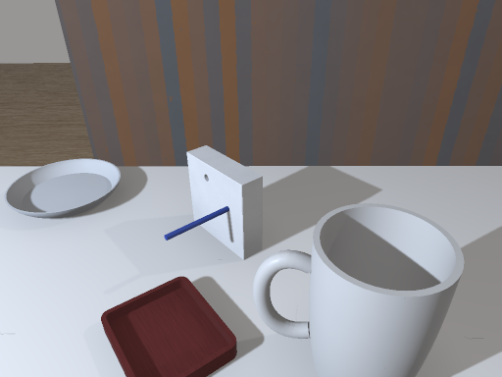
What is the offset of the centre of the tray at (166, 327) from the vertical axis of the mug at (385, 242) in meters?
0.125
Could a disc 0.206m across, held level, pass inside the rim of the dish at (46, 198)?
no
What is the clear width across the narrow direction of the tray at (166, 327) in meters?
0.059
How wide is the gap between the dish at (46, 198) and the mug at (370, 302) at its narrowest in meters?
0.217
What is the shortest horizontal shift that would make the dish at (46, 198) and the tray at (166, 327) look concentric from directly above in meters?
0.229
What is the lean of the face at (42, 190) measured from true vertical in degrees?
90
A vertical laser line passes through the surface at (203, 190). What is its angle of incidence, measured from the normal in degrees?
90
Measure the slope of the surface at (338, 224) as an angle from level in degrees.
90
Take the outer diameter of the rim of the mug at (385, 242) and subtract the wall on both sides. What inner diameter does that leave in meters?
0.065
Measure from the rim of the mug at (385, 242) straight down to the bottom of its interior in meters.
0.090
